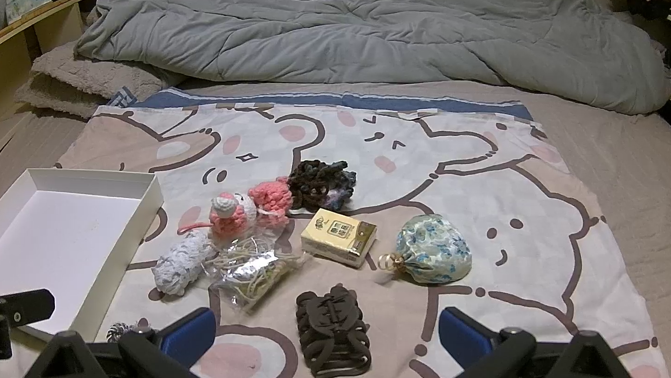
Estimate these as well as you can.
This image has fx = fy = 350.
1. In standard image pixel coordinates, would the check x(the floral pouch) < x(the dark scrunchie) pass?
no
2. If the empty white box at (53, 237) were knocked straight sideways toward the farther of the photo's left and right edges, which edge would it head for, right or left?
right
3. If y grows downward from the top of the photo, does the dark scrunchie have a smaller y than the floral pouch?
yes
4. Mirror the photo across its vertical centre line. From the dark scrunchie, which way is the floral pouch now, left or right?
left
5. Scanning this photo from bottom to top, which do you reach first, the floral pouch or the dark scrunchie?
the floral pouch
